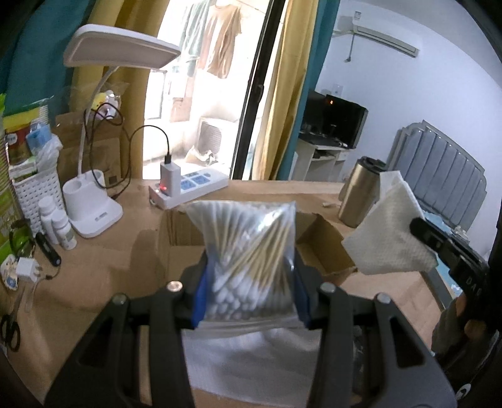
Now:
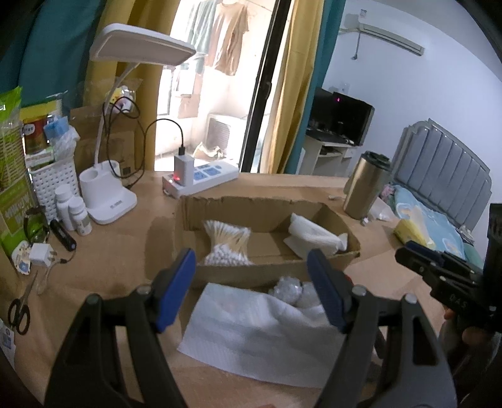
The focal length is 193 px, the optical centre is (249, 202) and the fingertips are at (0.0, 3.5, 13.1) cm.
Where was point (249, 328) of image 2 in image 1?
[239, 351]
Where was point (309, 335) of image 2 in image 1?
[303, 357]
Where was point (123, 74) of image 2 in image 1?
[103, 78]
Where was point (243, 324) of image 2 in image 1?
[233, 348]
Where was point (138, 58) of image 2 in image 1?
[117, 61]
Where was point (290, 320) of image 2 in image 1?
[283, 343]
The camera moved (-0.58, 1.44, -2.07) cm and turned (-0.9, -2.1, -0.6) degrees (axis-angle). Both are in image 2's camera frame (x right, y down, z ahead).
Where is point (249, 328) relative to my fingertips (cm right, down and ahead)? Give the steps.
Same point in image 1: (239, 351)
Lens distortion: too large to triangulate
Depth by eye ≈ 17.7 cm
Right of the camera ≈ 0.0 cm
Down from the camera ≈ 13.6 cm
Offset = (right, down, depth) - fingertips = (0.0, 13.6, 17.7) - (0.0, 3.5, 13.1) = (0.0, 10.1, 4.6) cm
Between the fingers? no
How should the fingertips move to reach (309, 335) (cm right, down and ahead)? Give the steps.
Same point in image 1: (303, 357)
Lens distortion: too large to triangulate
Depth by eye ≈ 17.2 cm
Right of the camera ≈ 6.8 cm
Down from the camera ≈ 14.9 cm
Offset = (right, down, depth) - fingertips = (6.8, 14.9, 17.2) - (0.0, 3.5, 13.1) = (6.8, 11.4, 4.1) cm
Between the fingers? no
